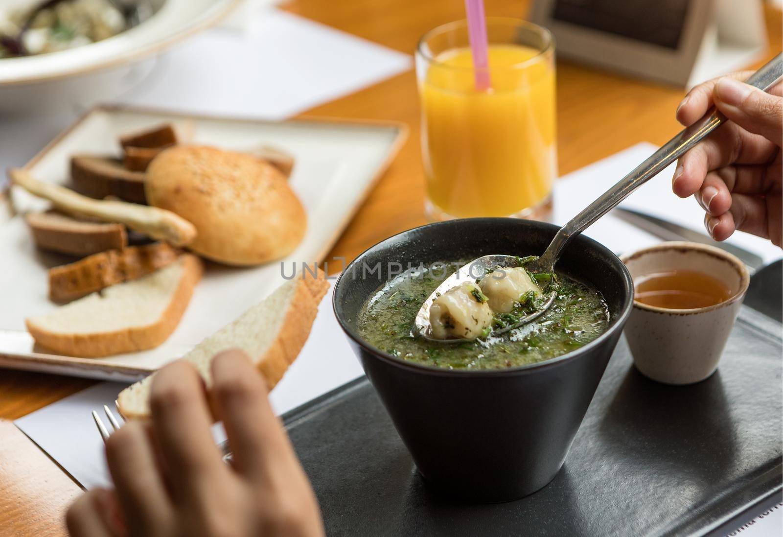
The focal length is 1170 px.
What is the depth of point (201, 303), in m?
0.63
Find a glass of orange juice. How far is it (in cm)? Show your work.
Location: (488, 122)
Edge pixels: (488, 17), (489, 214)
Size in pixels = √((489 − 488)² + (214 − 17)²) = 197 px
Physical size ≈ 11.3 cm
Distance = focal length × physical size ÷ size in pixels = 1170 × 11.3 ÷ 197 = 67.1 cm
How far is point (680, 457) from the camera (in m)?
0.49
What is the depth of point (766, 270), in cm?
59.4
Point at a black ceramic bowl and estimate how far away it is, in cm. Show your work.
Location: (486, 404)
Edge pixels: (470, 221), (503, 500)
Size in pixels = √((503 − 470)² + (500 − 221)²) = 281 px
Physical size ≈ 11.0 cm
Distance = focal length × physical size ÷ size in pixels = 1170 × 11.0 ÷ 281 = 45.8 cm
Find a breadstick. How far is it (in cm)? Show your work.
Location: (110, 210)
Edge pixels: (11, 179), (195, 236)
Size in pixels = √((195 − 11)² + (236 − 179)²) = 193 px
Physical size ≈ 10.8 cm
Distance = focal length × physical size ÷ size in pixels = 1170 × 10.8 ÷ 193 = 65.5 cm
